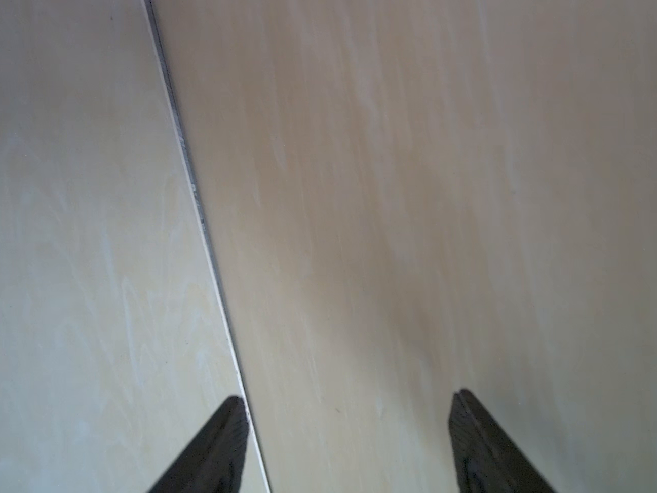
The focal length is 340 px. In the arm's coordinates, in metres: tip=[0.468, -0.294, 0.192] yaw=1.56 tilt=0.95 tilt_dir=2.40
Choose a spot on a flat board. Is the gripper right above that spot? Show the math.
Flat board: at (4, 218)
Where the gripper would land: (150, 328)
Offset right in the picture: about -0.086 m
Offset up in the picture: about 0.069 m
Picture right, in the arm's axes = (cos(yaw), sin(yaw)) = (cos(1.56), sin(1.56)) = (0.011, 1.000)
Picture up, in the arm's axes = (-sin(yaw), cos(yaw)) = (-1.000, 0.011)
Move = offset right * picture right + offset up * picture up = -0.086 * (0.011, 1.000) + 0.069 * (-1.000, 0.011) = (-0.070, -0.085) m
Goal = tip + move = (0.468, -0.294) + (-0.070, -0.085) = (0.398, -0.379) m
Length of the move = sqrt((-0.070)^2 + (-0.085)^2) = 0.110 m
Lined up (within 0.02 m)? 0.110 >= 0.02, so no
